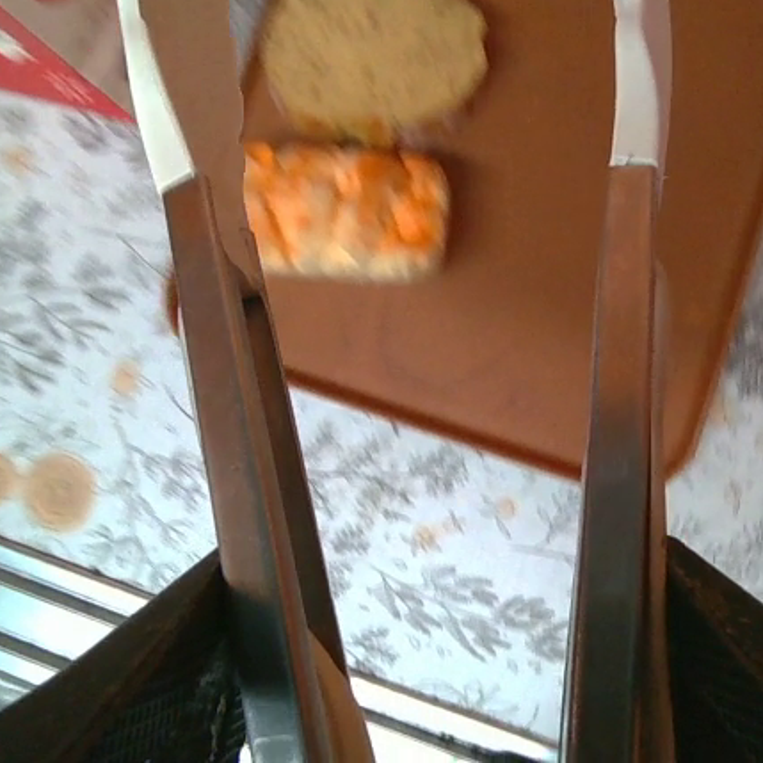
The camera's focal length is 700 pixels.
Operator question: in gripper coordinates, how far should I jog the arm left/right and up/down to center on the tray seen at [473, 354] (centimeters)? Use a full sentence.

To line the gripper up with the tray seen at [473, 354] in its own frame, it should move 1.8 cm right and 8.5 cm down.

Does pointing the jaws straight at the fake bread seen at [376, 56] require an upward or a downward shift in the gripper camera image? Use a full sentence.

The gripper, to aim squarely at the fake bread seen at [376, 56], must move in the image up.

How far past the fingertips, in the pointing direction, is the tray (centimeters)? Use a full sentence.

Along where the gripper points, the separation between its tips and the tray is 22.6 cm.

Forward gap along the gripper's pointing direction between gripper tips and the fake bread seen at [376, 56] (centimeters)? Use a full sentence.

Counting only the direction the gripper points, the fake bread seen at [376, 56] is ahead of the jaw tips by 28.8 cm.

